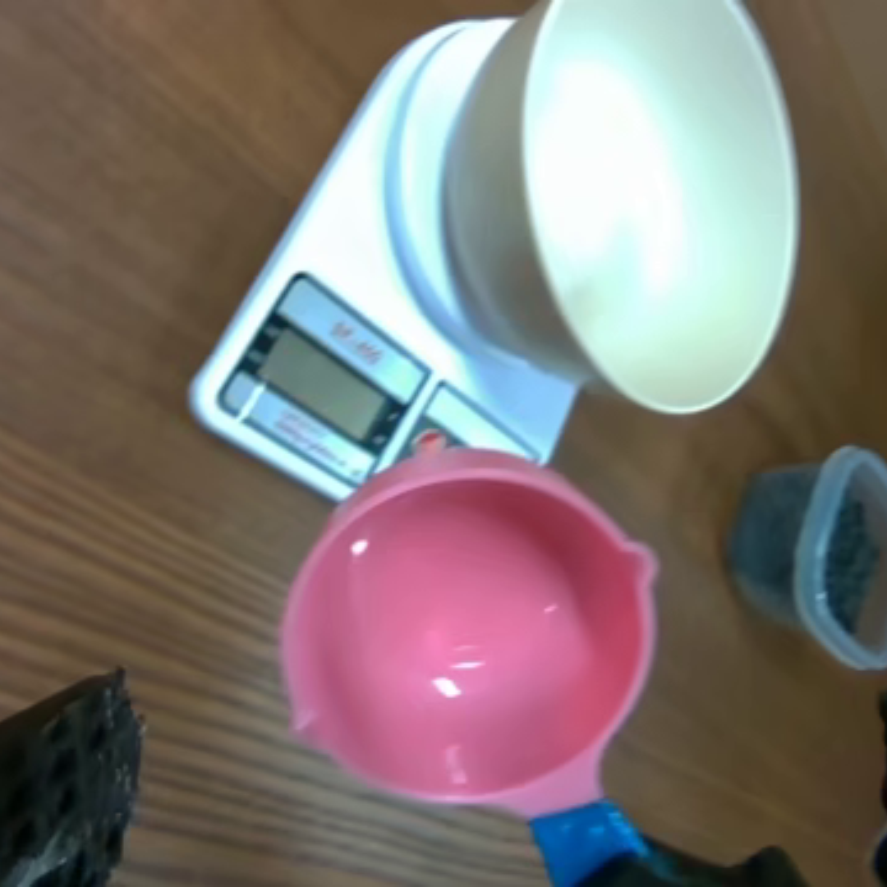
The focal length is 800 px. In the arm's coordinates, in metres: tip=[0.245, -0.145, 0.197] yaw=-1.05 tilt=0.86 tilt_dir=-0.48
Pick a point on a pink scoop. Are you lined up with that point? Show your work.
Pink scoop: pixel (466, 619)
Where the gripper would land if lowered straight down: (47, 530)
Error right in the picture ~ 0.051 m
Error up in the picture ~ -0.010 m
Picture right, in the arm's axes = (cos(yaw), sin(yaw)) = (cos(-1.05), sin(-1.05)) = (0.498, -0.867)
Picture up, in the arm's axes = (-sin(yaw), cos(yaw)) = (0.867, 0.498)
Move = error right * picture right + error up * picture up = 0.051 * (0.498, -0.867) + (-0.010) * (0.867, 0.498) = (0.017, -0.049) m
Target = tip + move = (0.245, -0.145) + (0.017, -0.049) = (0.262, -0.194) m
Length of the move = sqrt(0.017**2 + (-0.049)**2) = 0.052 m
Lined up (within 0.02 m)? 0.052 >= 0.02, so no
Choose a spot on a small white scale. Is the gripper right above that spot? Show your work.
Small white scale: pixel (353, 373)
Where the gripper would land if lowered straight down: (47, 530)
Error right in the picture ~ 0.097 m
Error up in the picture ~ 0.052 m
Picture right, in the arm's axes = (cos(yaw), sin(yaw)) = (cos(-1.05), sin(-1.05)) = (0.498, -0.867)
Picture up, in the arm's axes = (-sin(yaw), cos(yaw)) = (0.867, 0.498)
Move = error right * picture right + error up * picture up = 0.097 * (0.498, -0.867) + 0.052 * (0.867, 0.498) = (0.093, -0.058) m
Target = tip + move = (0.245, -0.145) + (0.093, -0.058) = (0.338, -0.203) m
Length of the move = sqrt(0.093**2 + (-0.058)**2) = 0.110 m
Lined up (within 0.02 m)? 0.110 >= 0.02, so no
